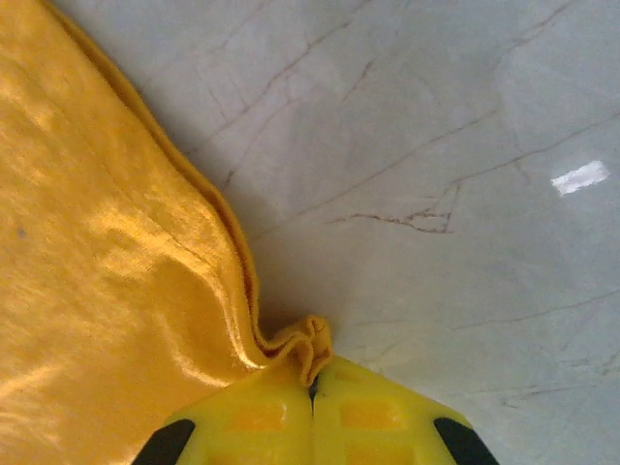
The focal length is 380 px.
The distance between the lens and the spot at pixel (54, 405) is 0.127 m.
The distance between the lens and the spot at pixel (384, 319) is 0.082 m.
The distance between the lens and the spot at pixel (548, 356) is 0.078 m.
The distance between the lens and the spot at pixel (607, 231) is 0.063 m.
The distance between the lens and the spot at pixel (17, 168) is 0.080 m.
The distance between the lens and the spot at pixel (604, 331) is 0.072 m.
